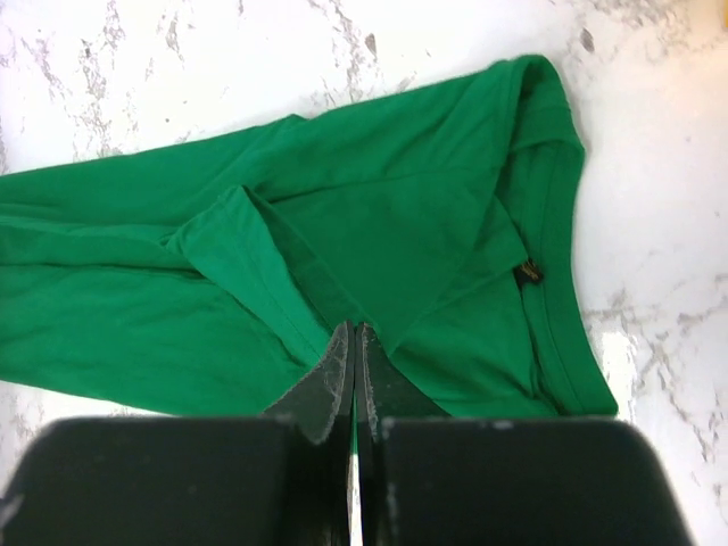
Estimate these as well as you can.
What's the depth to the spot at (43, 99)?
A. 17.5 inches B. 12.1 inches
A. 17.5 inches
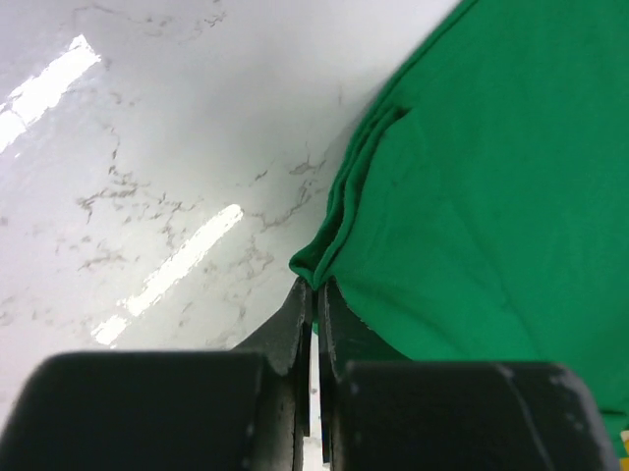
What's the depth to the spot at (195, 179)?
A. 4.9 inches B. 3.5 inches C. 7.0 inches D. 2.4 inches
C. 7.0 inches
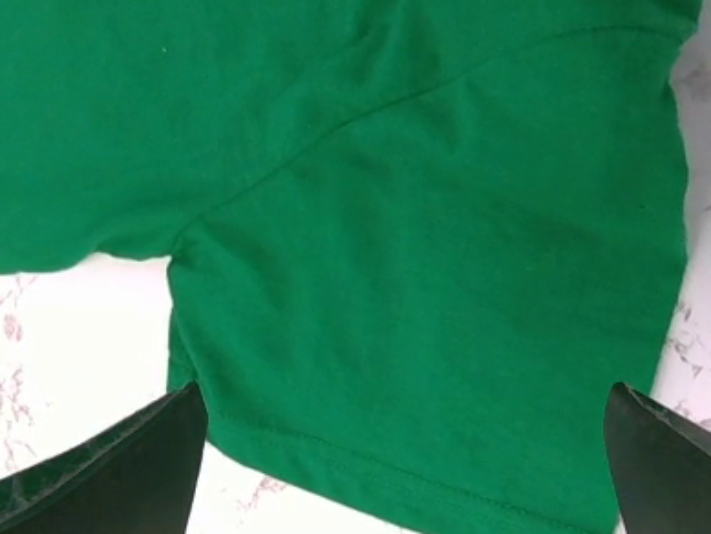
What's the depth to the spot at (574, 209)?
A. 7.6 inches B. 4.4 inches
A. 7.6 inches
